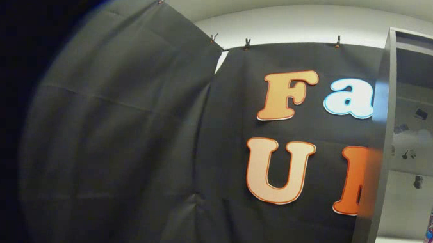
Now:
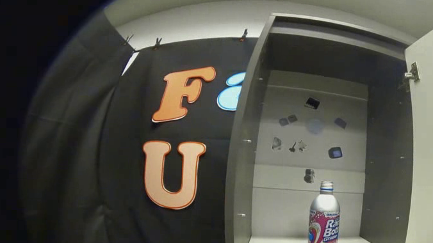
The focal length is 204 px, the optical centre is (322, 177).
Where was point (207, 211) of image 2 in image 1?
[309, 208]
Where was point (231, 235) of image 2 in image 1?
[375, 229]
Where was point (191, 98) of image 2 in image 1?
[297, 100]
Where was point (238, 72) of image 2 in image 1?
[341, 78]
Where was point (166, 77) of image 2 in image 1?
[267, 77]
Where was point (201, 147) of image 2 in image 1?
[311, 147]
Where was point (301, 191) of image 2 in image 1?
[411, 195]
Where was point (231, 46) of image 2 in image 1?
[328, 52]
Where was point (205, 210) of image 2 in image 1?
[307, 207]
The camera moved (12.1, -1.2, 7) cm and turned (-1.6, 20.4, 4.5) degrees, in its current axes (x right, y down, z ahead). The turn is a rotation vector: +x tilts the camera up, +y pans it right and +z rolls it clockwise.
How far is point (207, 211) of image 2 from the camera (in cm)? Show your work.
Match in image 1: (309, 208)
Lens distortion: too large to triangulate
Depth by eye ≈ 67.5 cm
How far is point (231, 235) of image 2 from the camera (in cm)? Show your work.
Match in image 1: (375, 229)
Lens distortion: too large to triangulate
Depth by eye ≈ 29.3 cm
